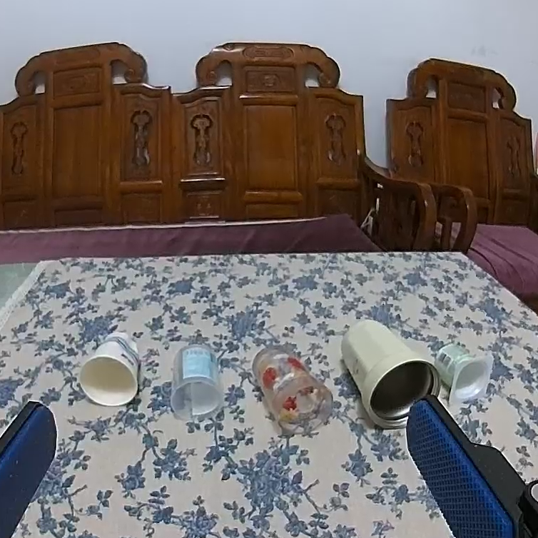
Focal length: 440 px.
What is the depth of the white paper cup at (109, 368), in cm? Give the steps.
Actual size ~ 7.2 cm
Endpoints: (93, 352), (136, 395)
Size in the image = sqrt((136 - 93)**2 + (395 - 352)**2) = 61 px
Distance from the camera = focal length * actual size / size in the image = 440 * 7.2 / 61 = 51.9 cm
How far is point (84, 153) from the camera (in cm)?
151.3
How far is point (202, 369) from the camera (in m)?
0.49
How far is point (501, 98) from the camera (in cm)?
148.0
